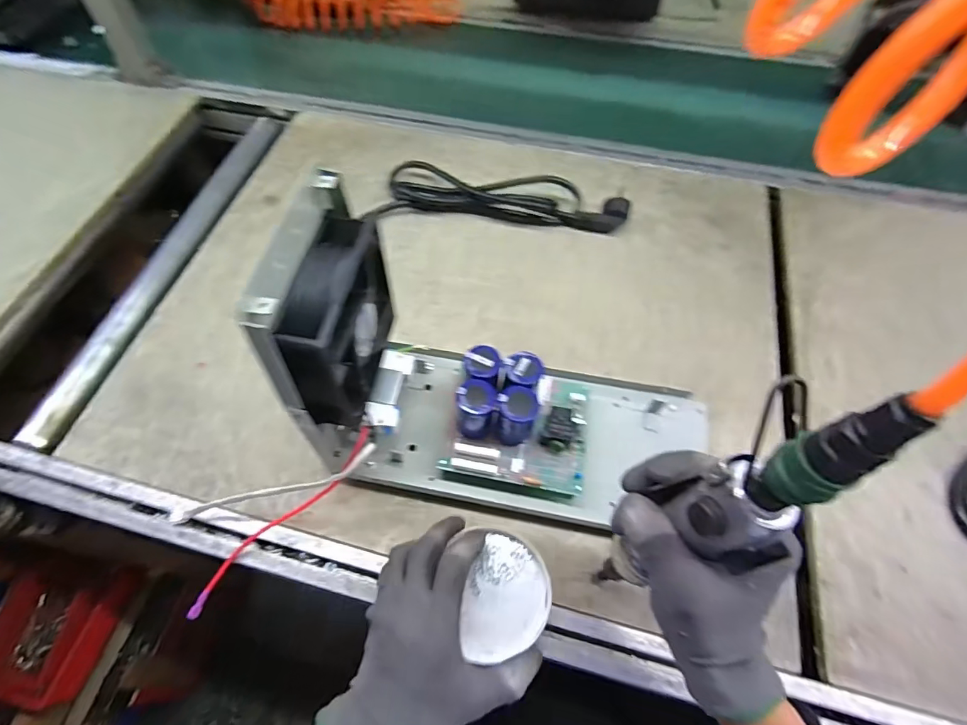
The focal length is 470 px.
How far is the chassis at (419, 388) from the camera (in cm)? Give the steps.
Endpoints: (300, 191), (707, 448)
True size ≈ 37.8 cm
Size in pixels = sqrt((707 - 300)^2 + (448 - 191)^2) = 481 px
Depth = focal length * true size / size in pixels = 470 * 37.8 / 481 = 36.9 cm
